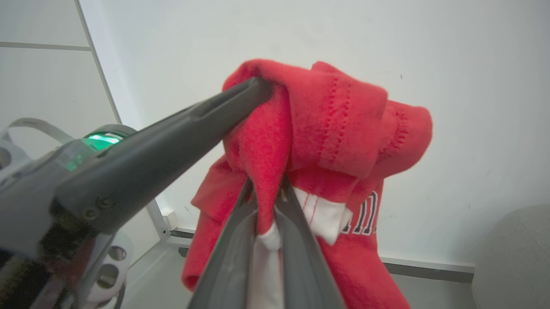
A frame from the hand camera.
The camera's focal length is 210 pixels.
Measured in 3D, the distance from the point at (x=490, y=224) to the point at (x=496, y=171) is 6 inches.
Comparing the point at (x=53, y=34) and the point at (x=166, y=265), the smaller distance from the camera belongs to the point at (x=53, y=34).
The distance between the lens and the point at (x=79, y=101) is 26 inches.
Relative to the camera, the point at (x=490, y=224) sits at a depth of 19 inches.
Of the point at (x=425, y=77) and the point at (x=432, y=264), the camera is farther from the point at (x=432, y=264).
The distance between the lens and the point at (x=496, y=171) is 18 inches.
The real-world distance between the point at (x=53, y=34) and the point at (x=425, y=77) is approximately 41 inches.
